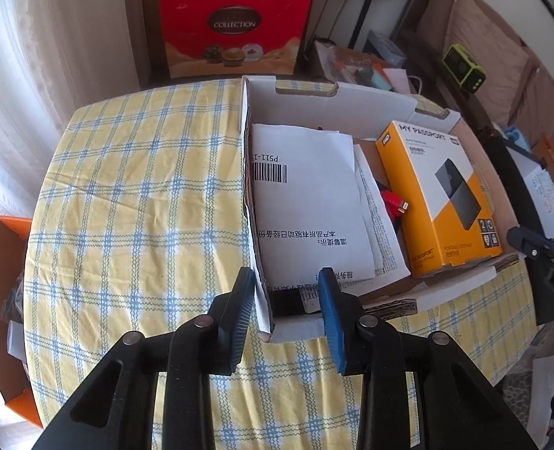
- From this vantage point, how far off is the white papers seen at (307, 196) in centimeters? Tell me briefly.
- Roughly 14.4 cm from the viewpoint.
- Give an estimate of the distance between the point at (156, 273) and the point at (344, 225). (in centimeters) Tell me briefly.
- roughly 13.2 cm
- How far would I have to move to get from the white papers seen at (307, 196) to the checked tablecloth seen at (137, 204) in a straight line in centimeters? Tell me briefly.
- That's roughly 13.6 cm.
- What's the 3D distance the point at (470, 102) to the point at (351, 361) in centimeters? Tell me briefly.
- Approximately 68.7 cm.
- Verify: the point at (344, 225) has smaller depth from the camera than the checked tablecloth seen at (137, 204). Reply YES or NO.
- YES
